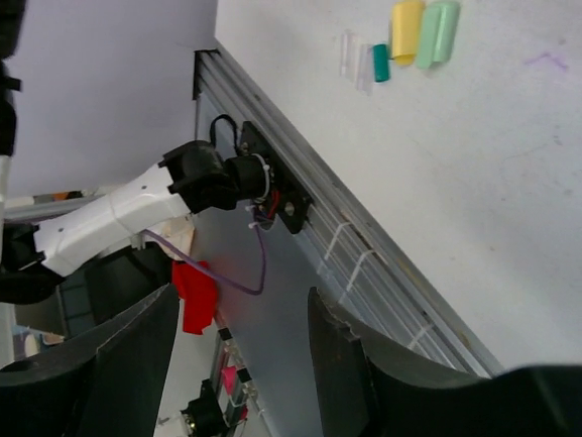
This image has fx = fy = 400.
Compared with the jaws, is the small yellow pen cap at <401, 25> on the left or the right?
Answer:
Right
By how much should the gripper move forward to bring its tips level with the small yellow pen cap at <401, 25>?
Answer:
Approximately 24.8 centimeters
